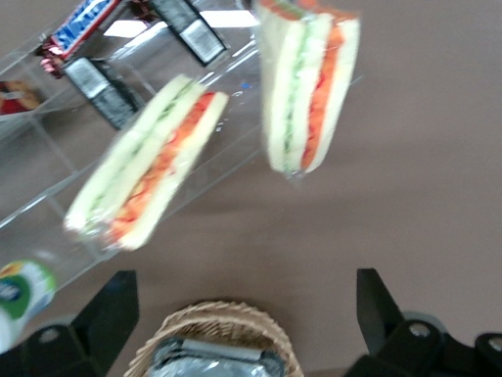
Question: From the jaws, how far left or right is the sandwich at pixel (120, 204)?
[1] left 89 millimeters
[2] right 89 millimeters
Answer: [1] left 89 millimeters

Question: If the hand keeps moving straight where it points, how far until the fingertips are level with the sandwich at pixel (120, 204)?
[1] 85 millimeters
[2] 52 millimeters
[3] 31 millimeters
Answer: [1] 85 millimeters

